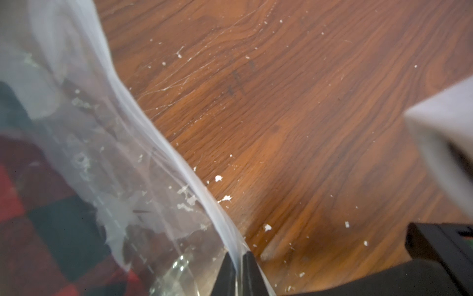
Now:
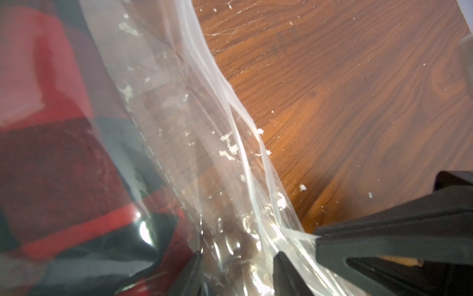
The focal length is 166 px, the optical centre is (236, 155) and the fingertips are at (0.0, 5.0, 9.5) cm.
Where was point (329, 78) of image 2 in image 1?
[294, 107]
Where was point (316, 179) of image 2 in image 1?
[283, 217]
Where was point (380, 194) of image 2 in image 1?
[359, 222]
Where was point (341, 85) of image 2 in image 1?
[309, 112]
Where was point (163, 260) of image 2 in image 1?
out of view
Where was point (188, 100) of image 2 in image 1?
[142, 161]
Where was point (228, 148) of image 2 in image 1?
[185, 200]
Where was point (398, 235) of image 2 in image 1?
out of view
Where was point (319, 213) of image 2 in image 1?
[287, 251]
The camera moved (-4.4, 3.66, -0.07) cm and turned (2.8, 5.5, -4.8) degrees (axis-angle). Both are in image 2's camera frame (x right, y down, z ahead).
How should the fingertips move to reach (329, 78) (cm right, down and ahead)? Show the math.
In image 1: (294, 107)
Lens distortion: small
Without the rotation = (294, 107) rotated by (-2.8, -5.5, 4.8) degrees = (279, 121)
Disparity in x = 279 − 329 = -50 px
Pixels from centre = 279 − 236 = 43 px
Depth = (focal length × move right − pixels from centre × move ahead) ÷ disparity = (166 × (-4.4) − 43 × (-0.07)) ÷ (-50) = (-730.4 − (-3.01)) ÷ (-50) = -727.39 ÷ (-50) = 14.5 cm
Right of the camera ≈ 8.2 cm
Down from the camera ≈ -6.3 cm
Offset = (right, down, depth) − fingertips = (8.2, -6.3, 14.5) − (0.0, 5.0, 9.5) = (8.2, -11.3, 5.0) cm
If I closed now, would that point be between the fingertips? no
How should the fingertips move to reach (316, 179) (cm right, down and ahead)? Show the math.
In image 1: (283, 217)
Lens distortion: small
Without the rotation = (283, 217) rotated by (-2.8, -5.5, 4.8) degrees = (261, 228)
Disparity in x = 261 − 316 = -55 px
Pixels from centre = 261 − 236 = 25 px
Depth = (focal length × move right − pixels from centre × move ahead) ÷ disparity = (166 × (-4.4) − 25 × (-0.07)) ÷ (-55) = (-730.4 − (-1.75)) ÷ (-55) = -728.65 ÷ (-55) = 13.2 cm
Right of the camera = (x − centre x) × depth ÷ focal length = (316 − 236) × 13.2 ÷ 166 = 6.4 cm
Down from the camera = (y − centre y) × depth ÷ focal length = (179 − 155) × 13.2 ÷ 166 = 1.9 cm
Offset = (right, down, depth) − fingertips = (6.4, 1.9, 13.2) − (0.0, 5.0, 9.5) = (6.4, -3.1, 3.7) cm
If I closed now, would that point be between the fingertips? no
